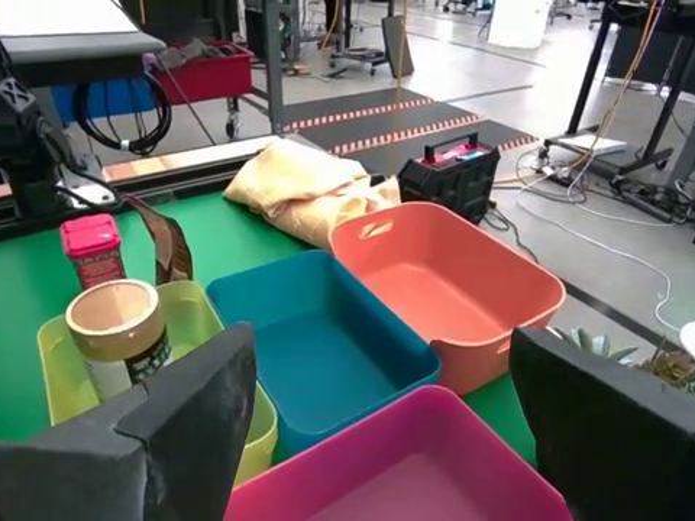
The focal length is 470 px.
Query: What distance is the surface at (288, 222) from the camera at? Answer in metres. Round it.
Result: around 0.60 m
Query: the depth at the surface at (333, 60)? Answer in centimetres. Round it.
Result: around 526 cm
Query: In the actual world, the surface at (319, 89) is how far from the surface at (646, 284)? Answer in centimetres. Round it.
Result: around 326 cm
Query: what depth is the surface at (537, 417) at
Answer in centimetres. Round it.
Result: around 10 cm
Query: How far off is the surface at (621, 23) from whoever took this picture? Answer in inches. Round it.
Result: around 111 in
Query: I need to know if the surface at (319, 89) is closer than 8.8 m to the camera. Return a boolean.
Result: true
